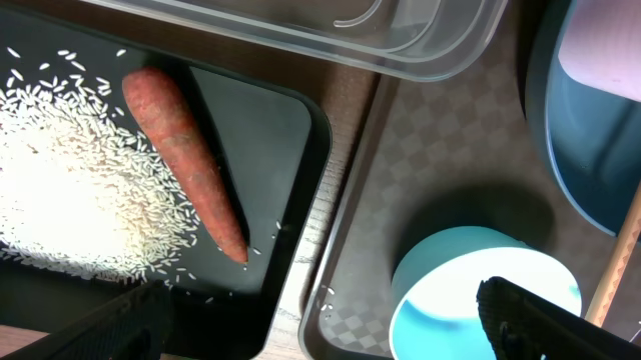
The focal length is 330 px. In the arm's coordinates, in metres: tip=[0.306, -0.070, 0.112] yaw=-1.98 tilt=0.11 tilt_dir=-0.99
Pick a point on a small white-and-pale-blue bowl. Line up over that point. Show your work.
Small white-and-pale-blue bowl: at (468, 254)
Going straight down, the gripper lands at: (311, 172)
Gap right in the image ≈ 0.087 m
Gap up in the image ≈ -0.037 m
Image right, in the arm's axes = (cos(yaw), sin(yaw)) = (cos(-1.98), sin(-1.98)) = (-0.398, -0.917)
Image up, in the arm's axes = (-sin(yaw), cos(yaw)) = (0.917, -0.398)
Move = gap right × image right + gap up × image up = 0.087 × (-0.398, -0.917) + (-0.037) × (0.917, -0.398) = (-0.069, -0.065) m
New position = tip + move = (0.306, -0.070) + (-0.069, -0.065) = (0.237, -0.135) m
Length of the move = √((-0.069)² + (-0.065)²) = 0.095 m
Lined up before moving (within 0.02 m)? 0.095 ≥ 0.02, so no
